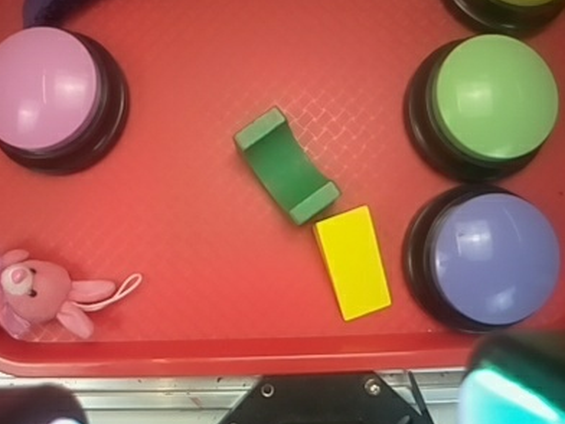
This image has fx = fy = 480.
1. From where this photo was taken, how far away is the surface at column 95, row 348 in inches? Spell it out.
eleven inches
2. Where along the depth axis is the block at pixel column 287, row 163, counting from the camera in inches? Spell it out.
eleven inches
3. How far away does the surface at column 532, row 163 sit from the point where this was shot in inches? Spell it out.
twelve inches
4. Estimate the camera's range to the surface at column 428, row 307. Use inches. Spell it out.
eleven inches
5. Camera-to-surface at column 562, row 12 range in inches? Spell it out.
twelve inches
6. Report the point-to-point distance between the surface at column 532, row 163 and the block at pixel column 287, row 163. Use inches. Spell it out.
six inches
